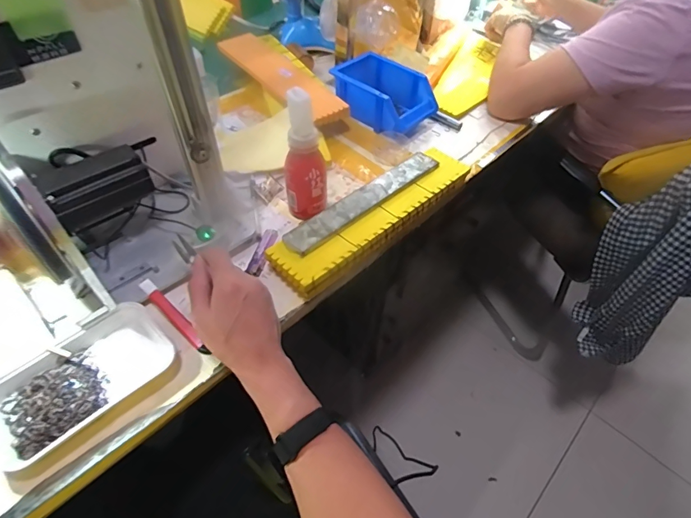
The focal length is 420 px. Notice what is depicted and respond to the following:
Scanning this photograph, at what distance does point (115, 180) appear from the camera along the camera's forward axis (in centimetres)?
53.6

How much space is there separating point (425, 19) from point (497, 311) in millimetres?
923

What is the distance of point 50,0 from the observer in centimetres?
42.2

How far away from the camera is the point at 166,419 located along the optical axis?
1.515ft

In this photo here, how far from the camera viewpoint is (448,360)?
1341mm

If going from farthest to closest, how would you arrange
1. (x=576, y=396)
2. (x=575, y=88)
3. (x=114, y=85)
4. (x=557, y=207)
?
(x=576, y=396), (x=557, y=207), (x=575, y=88), (x=114, y=85)

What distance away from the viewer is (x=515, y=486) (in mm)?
1109

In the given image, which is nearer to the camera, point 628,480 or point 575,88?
point 575,88

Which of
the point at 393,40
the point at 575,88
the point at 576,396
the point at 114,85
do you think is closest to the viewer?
the point at 114,85

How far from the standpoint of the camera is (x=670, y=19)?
663mm

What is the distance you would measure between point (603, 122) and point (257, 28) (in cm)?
93.0

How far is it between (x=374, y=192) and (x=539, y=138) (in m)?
0.595

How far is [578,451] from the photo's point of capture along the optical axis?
3.781ft

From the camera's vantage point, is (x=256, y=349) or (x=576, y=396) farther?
(x=576, y=396)

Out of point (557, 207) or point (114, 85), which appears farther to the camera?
point (557, 207)

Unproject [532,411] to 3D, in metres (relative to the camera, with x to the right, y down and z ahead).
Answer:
(0.565, 0.460, 1.240)

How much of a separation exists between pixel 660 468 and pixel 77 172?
55.86 inches

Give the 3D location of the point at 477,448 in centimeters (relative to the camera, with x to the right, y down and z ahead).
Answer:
(37.3, 53.2, 116.5)

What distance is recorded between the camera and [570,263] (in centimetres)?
101.2

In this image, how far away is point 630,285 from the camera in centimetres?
84.8

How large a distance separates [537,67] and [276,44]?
1.876ft

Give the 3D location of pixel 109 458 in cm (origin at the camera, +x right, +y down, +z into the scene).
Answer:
(-23.9, 20.4, 43.7)

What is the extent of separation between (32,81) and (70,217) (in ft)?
0.501
